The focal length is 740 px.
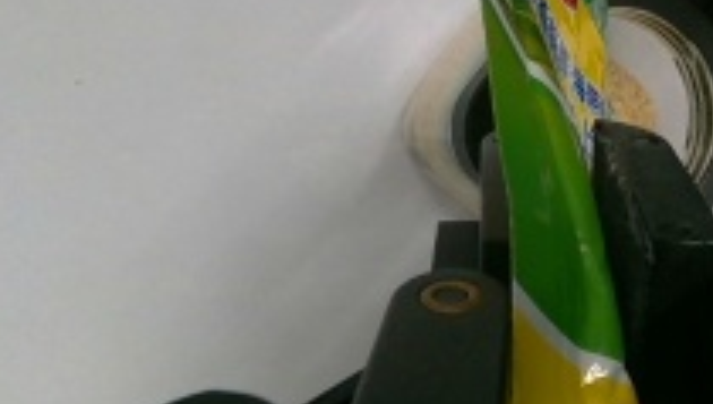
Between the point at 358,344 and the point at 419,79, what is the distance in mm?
95

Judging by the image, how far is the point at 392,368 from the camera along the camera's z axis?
67mm

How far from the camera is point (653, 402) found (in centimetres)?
8.2

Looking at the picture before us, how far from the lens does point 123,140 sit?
0.246 m

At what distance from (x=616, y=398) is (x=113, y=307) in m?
0.204

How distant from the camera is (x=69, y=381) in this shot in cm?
25.2

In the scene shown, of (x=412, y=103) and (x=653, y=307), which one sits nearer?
(x=653, y=307)

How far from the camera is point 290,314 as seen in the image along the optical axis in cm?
26.0

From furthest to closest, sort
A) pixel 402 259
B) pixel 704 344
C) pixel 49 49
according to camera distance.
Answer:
pixel 402 259, pixel 49 49, pixel 704 344

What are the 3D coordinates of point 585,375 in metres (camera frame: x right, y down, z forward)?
(0.025, 0.019, 0.077)

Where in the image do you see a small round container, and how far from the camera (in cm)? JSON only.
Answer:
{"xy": [677, 86], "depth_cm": 19.1}

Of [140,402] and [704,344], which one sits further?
[140,402]

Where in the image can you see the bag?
(548, 72)

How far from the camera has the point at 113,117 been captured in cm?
24.5

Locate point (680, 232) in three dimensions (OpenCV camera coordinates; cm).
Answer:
(3.6, 0.4, 7.8)

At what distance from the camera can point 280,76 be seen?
0.251m

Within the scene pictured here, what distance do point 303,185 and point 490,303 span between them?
0.602 ft

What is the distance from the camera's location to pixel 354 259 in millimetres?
261

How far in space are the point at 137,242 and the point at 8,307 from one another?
40 millimetres
